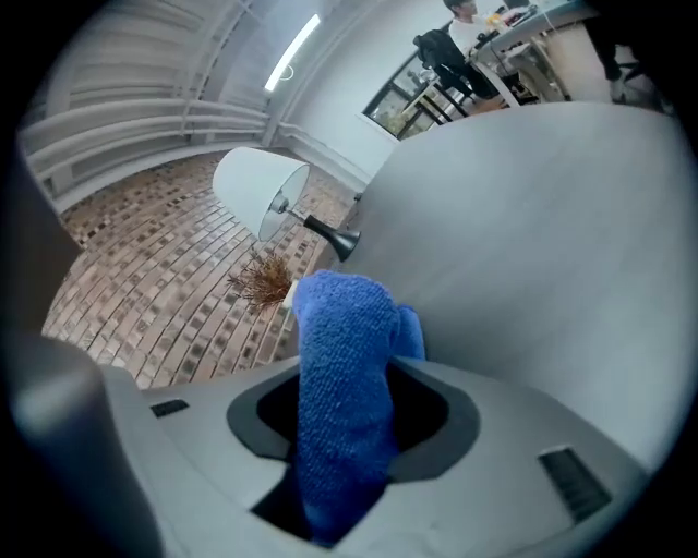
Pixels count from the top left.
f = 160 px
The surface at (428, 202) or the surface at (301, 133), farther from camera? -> The surface at (301, 133) is farther.
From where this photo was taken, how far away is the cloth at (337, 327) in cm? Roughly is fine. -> Roughly 7 centimeters from the viewpoint.
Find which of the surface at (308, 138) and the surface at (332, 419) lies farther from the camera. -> the surface at (308, 138)
